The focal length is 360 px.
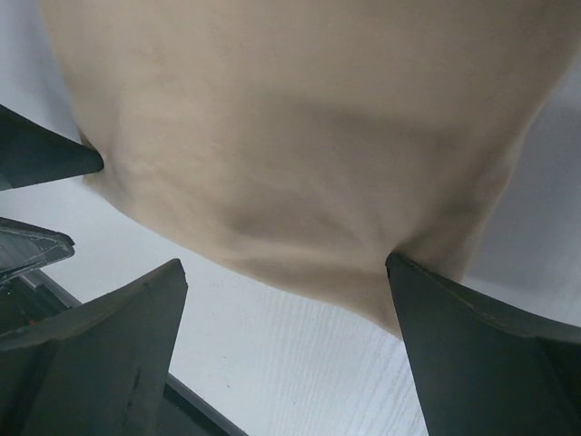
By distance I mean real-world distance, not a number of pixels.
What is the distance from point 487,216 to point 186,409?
314 millimetres

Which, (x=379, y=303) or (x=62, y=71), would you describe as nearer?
(x=379, y=303)

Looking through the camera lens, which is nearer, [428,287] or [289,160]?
[428,287]

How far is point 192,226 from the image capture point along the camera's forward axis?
0.706ft

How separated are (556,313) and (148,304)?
15.0 centimetres

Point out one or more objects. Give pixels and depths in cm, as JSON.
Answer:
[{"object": "cloth", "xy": [299, 127], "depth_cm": 15.7}]

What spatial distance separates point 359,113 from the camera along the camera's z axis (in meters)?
0.140

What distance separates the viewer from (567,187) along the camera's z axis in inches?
4.81

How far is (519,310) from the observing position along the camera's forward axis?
0.289ft

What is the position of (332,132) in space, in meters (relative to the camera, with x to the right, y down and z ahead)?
(0.018, -0.038, 0.150)

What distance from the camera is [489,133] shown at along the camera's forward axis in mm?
120

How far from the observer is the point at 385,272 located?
0.525 ft

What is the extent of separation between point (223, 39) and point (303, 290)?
0.129 m

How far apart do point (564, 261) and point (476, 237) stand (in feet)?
0.106

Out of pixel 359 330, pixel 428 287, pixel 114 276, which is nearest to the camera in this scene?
pixel 428 287

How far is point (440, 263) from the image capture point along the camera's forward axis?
145 millimetres

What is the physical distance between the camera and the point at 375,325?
0.187 meters

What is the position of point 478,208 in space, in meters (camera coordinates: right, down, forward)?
(0.070, -0.006, 0.131)
